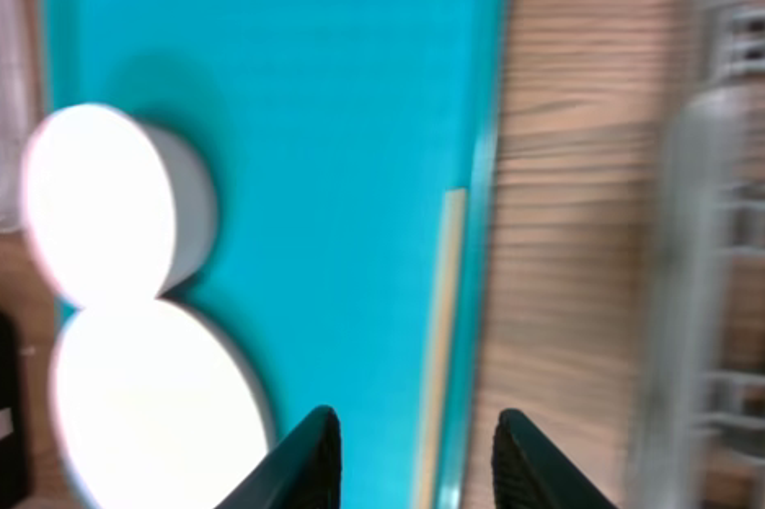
- Tell me how far the end effector's fingertips are from the white cup located at [116, 186]. I need it in centimetres. No need to be exact. Leave out the unit.
= 28
